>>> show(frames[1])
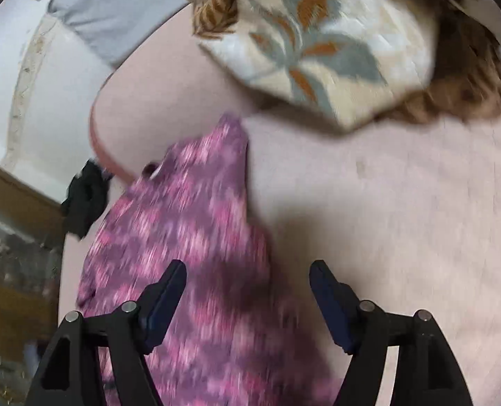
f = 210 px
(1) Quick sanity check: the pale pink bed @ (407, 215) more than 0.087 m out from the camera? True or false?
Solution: True.
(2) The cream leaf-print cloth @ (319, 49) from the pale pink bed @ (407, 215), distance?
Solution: 0.165 m.
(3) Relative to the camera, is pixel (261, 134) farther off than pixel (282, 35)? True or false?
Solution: True.
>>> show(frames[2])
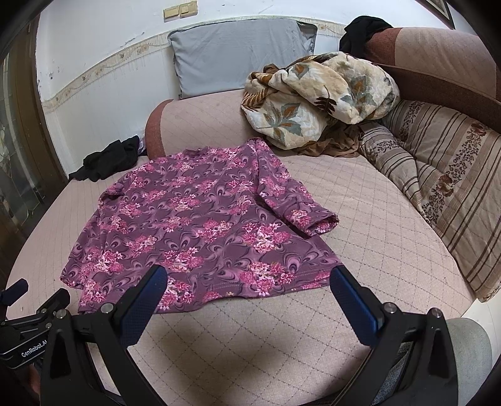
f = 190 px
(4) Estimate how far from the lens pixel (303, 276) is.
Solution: 0.239 m.
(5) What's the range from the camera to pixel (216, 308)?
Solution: 0.226 m.
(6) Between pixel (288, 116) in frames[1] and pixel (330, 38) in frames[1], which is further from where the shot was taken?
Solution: Pixel (288, 116) in frames[1].
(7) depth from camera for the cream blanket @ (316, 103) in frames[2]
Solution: 0.459 m.
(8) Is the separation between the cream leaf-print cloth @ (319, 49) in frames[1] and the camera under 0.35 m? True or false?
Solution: True.
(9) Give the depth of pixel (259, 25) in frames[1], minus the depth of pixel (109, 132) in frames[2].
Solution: -0.656 m.
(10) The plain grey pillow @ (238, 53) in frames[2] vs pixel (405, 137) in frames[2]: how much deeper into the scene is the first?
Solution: 0.170 m.
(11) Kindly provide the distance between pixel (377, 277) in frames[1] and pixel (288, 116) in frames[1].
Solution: 0.224 m.
